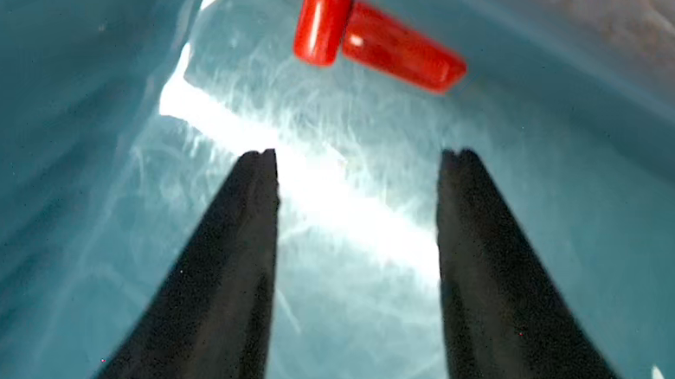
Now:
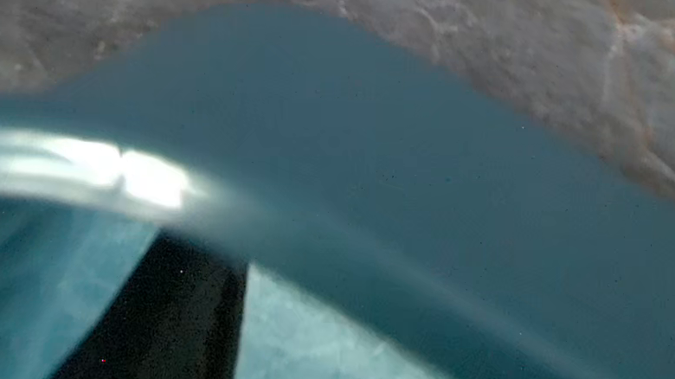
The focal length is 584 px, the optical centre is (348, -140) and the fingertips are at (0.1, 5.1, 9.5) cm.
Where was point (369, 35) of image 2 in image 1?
out of view
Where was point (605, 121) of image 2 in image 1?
out of view
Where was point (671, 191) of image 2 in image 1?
[670, 44]
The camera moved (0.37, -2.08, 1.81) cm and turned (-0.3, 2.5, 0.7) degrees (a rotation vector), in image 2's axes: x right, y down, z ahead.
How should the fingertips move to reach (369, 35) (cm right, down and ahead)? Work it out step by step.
In image 1: out of view, so can't triangulate
Depth ≈ 10.8 cm
Right of the camera ≈ 0.4 cm
Down from the camera ≈ 3.0 cm
From the fingertips = (right, down, depth) - fingertips = (0.4, 3.0, 10.8) - (0.1, 5.1, 9.5) = (0.3, -2.1, 1.3) cm
Between the fingers? no
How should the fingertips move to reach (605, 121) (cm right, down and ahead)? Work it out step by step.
In image 1: out of view, so can't triangulate
Depth ≈ 10.2 cm
Right of the camera ≈ 4.5 cm
Down from the camera ≈ 4.3 cm
From the fingertips = (right, down, depth) - fingertips = (4.5, 4.3, 10.2) - (0.1, 5.1, 9.5) = (4.4, -0.8, 0.7) cm
Between the fingers? maybe
